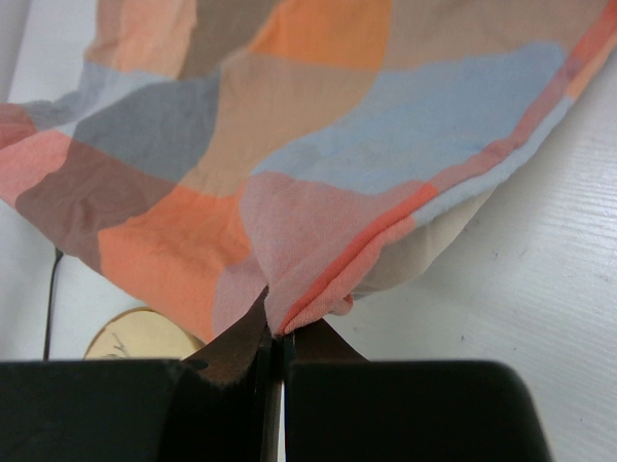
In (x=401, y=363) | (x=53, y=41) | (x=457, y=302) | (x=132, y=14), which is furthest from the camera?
(x=53, y=41)

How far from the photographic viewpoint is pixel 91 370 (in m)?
0.03

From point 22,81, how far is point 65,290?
0.36 m

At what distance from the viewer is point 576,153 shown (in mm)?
186

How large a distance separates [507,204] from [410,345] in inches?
3.44

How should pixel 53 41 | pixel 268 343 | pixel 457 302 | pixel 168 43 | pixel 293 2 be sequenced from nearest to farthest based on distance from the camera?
pixel 268 343 < pixel 457 302 < pixel 293 2 < pixel 168 43 < pixel 53 41

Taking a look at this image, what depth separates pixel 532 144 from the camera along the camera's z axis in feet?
0.57

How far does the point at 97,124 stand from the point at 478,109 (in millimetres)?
300

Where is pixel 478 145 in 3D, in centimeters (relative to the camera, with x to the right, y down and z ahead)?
(7.3, -3.7, 17.4)

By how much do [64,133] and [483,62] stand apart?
0.31m

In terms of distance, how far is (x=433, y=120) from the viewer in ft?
0.64

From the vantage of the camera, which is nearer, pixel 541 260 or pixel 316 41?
pixel 541 260

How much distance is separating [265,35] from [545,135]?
0.19 meters

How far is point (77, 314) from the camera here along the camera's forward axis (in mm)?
422

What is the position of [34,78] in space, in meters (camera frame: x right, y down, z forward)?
(-0.391, -0.218, 0.569)

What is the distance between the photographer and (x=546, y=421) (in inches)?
7.06

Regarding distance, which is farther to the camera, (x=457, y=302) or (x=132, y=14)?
(x=132, y=14)

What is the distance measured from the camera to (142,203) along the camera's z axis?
0.926 feet

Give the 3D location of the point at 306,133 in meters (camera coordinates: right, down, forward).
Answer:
(-0.001, -0.058, 0.242)

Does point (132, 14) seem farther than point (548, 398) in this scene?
Yes

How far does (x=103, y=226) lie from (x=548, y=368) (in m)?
0.26

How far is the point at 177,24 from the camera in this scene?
0.34m

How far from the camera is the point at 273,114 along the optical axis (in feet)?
0.89
